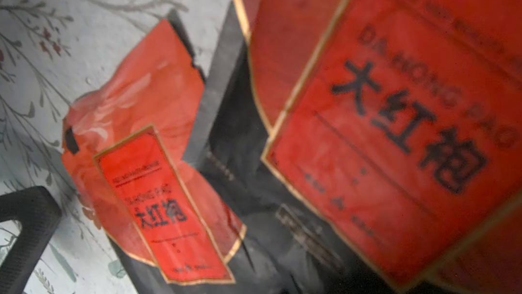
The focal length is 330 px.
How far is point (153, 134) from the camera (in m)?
0.094
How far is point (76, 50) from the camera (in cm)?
10.4
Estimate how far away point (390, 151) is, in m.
0.057
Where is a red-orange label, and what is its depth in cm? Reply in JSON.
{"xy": [138, 169], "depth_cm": 10.3}
